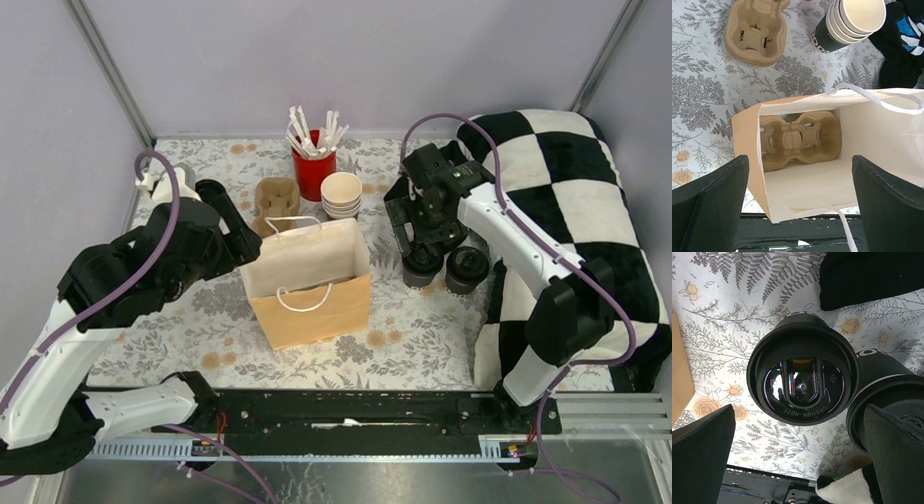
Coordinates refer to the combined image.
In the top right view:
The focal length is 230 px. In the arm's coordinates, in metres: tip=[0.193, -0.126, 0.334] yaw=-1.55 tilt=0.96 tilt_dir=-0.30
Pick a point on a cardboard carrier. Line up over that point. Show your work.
Cardboard carrier: at (799, 138)
Going straight down, the gripper lands at: (734, 140)
Error right in the picture ≈ 0.116 m
Error up in the picture ≈ 0.006 m
Picture right, in the arm's axes = (cos(yaw), sin(yaw)) = (cos(-1.55), sin(-1.55)) = (0.021, -1.000)
Picture up, in the arm's axes = (-sin(yaw), cos(yaw)) = (1.000, 0.021)
Move = error right * picture right + error up * picture up = 0.116 * (0.021, -1.000) + 0.006 * (1.000, 0.021) = (0.008, -0.116) m
New position = tip + move = (0.193, -0.126) + (0.008, -0.116) = (0.201, -0.242) m
Length of the move = sqrt(0.008^2 + (-0.116)^2) = 0.116 m
Lined up already (within 0.02 m)? 0.116 >= 0.02, so no
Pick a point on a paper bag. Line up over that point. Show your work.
Paper bag: at (888, 134)
Going straight down, the gripper lands at: (734, 140)
Error right in the picture ≈ 0.204 m
Error up in the picture ≈ 0.014 m
Picture right, in the arm's axes = (cos(yaw), sin(yaw)) = (cos(-1.55), sin(-1.55)) = (0.021, -1.000)
Picture up, in the arm's axes = (-sin(yaw), cos(yaw)) = (1.000, 0.021)
Move = error right * picture right + error up * picture up = 0.204 * (0.021, -1.000) + 0.014 * (1.000, 0.021) = (0.018, -0.204) m
New position = tip + move = (0.193, -0.126) + (0.018, -0.204) = (0.211, -0.330) m
Length of the move = sqrt(0.018^2 + (-0.204)^2) = 0.205 m
Lined up already (within 0.02 m)? 0.205 >= 0.02, so no
